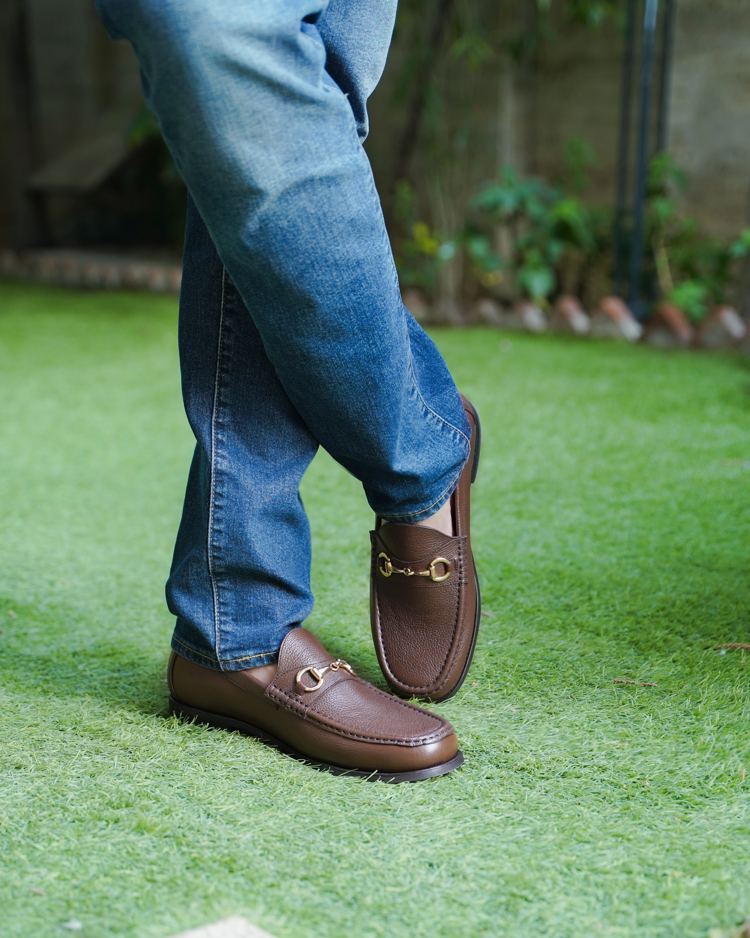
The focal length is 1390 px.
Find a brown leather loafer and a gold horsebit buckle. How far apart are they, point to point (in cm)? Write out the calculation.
Brown leather loafer: at (427, 597), depth ≈ 127.5 cm
Gold horsebit buckle: at (409, 572), depth ≈ 126.9 cm
Difference in the image plane ≈ 2.8 cm
Depth difference = 127.5 - 126.9 = 0.6 cm
Distance = √(difference in the image plane² + depth difference²) = √(2.8² + 0.6²) = 2.9 cm
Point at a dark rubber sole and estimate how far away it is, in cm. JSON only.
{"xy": [307, 761], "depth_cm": 119.9}
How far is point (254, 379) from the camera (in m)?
1.185
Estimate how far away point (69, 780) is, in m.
1.151
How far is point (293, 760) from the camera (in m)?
1.197
